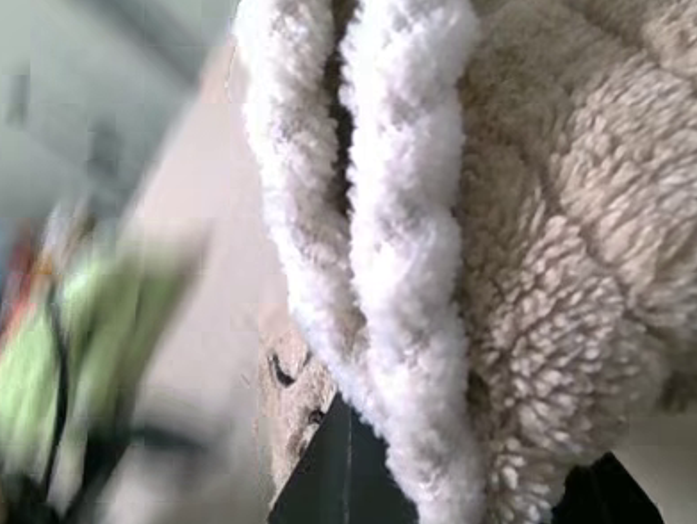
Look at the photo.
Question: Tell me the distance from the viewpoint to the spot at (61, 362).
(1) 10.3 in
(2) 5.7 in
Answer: (1)

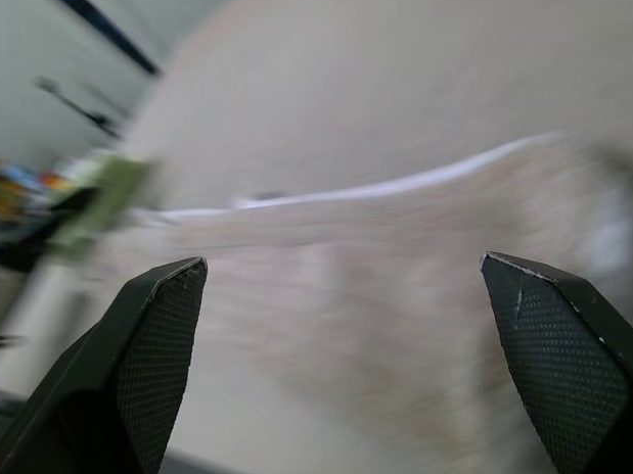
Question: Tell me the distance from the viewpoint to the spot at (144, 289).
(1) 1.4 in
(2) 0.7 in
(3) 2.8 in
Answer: (3)

